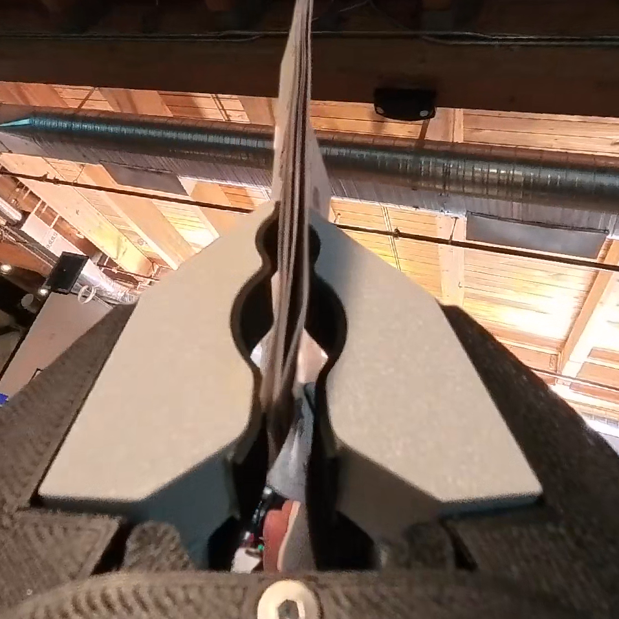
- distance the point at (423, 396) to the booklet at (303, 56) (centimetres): 7.3
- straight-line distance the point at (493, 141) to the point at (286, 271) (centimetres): 376.7
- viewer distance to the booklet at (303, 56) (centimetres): 10.5
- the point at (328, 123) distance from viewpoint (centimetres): 383.7
